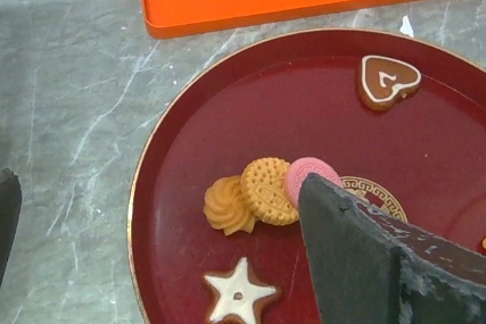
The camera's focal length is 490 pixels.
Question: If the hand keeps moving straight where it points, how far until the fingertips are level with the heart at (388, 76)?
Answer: Ignoring sideways offset, the heart at (388, 76) is ahead of the fingertips along the gripper's pointing direction by 0.183 m.

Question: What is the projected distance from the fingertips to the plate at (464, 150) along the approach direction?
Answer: Ignoring sideways offset, the plate at (464, 150) is ahead of the fingertips along the gripper's pointing direction by 0.127 m.

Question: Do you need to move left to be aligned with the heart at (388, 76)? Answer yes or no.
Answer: no

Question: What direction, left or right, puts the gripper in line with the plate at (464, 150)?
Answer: Relative to the end effector, the plate at (464, 150) falls on the right.

